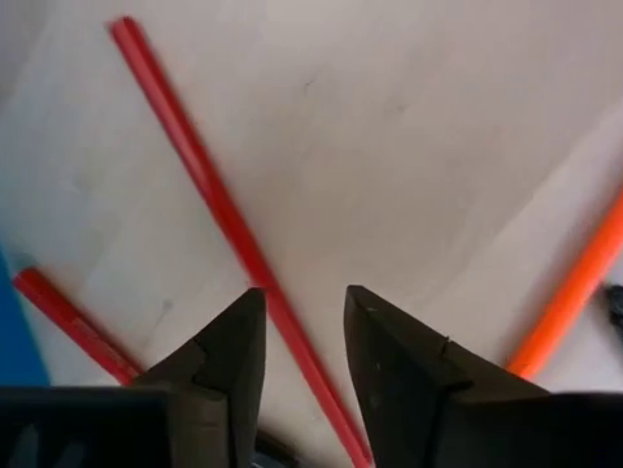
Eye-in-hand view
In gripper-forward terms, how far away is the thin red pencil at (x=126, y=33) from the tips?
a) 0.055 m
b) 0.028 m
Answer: b) 0.028 m
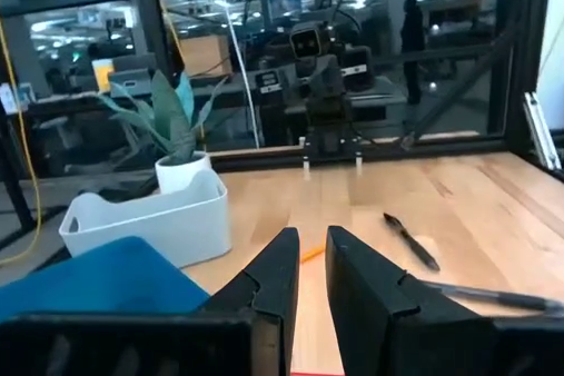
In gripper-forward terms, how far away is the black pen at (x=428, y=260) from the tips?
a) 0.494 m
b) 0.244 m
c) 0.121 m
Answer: b) 0.244 m
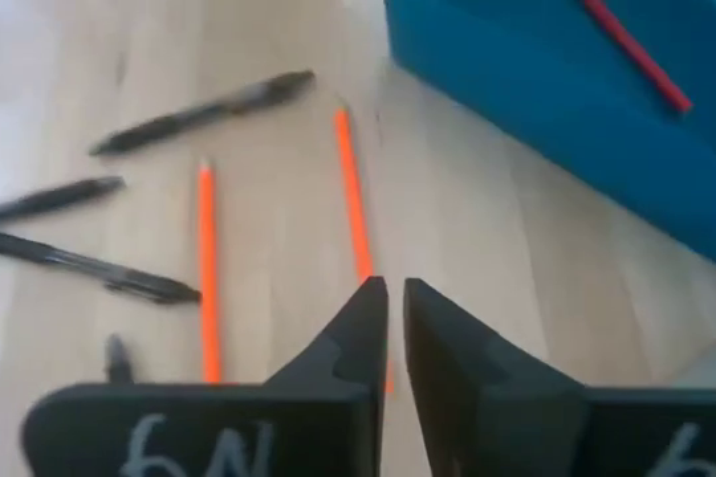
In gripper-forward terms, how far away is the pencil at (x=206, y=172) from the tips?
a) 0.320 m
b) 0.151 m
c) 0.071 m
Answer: b) 0.151 m
